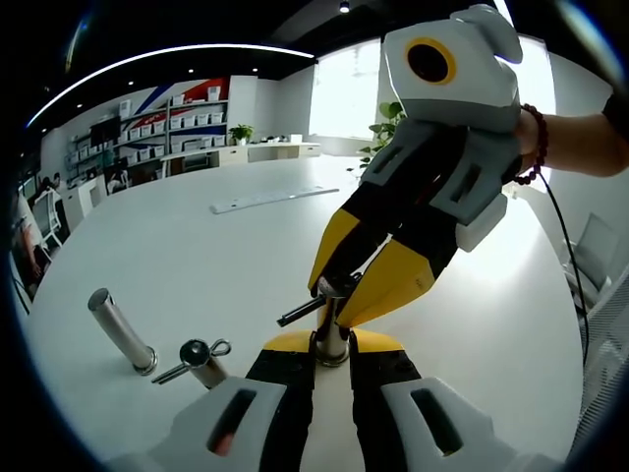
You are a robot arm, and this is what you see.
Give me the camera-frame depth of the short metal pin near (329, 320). About 0.103 meters
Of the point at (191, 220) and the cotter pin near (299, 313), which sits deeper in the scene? The point at (191, 220)
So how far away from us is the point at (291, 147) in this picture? About 3.143 meters
